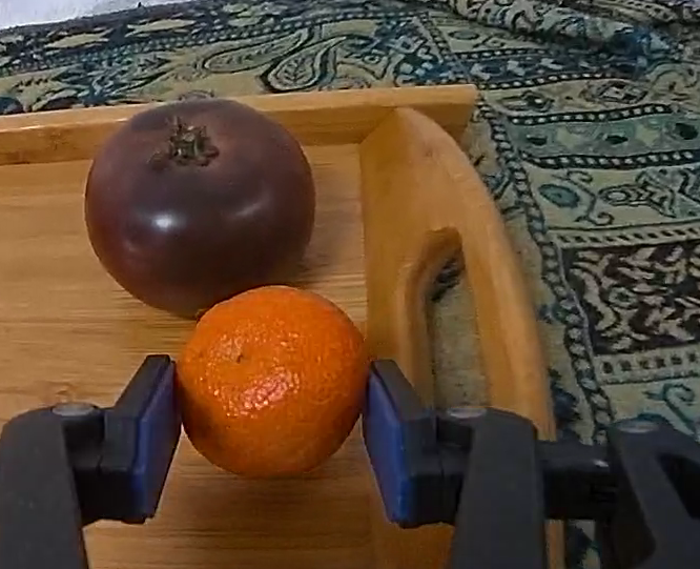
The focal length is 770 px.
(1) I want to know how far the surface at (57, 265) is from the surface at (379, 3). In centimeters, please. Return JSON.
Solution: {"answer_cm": 24.6}
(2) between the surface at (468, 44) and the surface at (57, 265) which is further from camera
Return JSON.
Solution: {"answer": "surface at (468, 44)"}
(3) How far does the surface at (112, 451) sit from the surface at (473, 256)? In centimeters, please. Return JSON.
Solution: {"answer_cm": 11.5}
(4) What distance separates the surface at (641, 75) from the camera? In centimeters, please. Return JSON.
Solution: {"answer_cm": 32.9}
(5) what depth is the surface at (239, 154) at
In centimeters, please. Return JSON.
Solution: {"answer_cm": 20.3}
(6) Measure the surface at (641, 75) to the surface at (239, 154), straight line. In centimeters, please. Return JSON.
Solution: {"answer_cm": 21.3}
